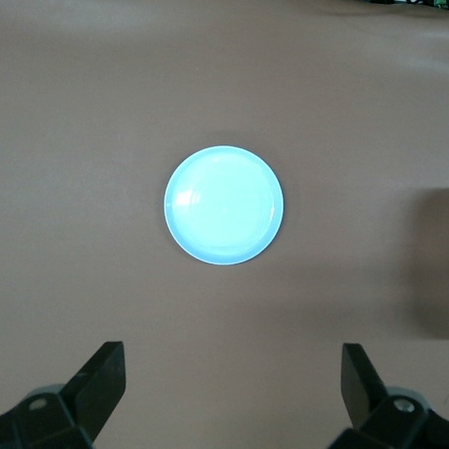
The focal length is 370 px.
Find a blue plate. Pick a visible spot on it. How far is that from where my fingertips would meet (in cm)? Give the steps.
Where the fingertips would meet: pixel (232, 364), depth ≈ 16.4 cm
Blue plate: pixel (224, 194), depth ≈ 58.6 cm
Ahead = object depth − fingertip depth = 58.6 − 16.4 = 42.2 cm
Right of the fingertips ≈ -3.9 cm
Down from the fingertips ≈ -11.0 cm
Straight-line distance = √(ahead² + right² + down²) = √(42.2² + (-3.9)² + (-11.0)²) = 43.8 cm
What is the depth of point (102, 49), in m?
0.578
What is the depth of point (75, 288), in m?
0.574
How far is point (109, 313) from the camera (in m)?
0.578
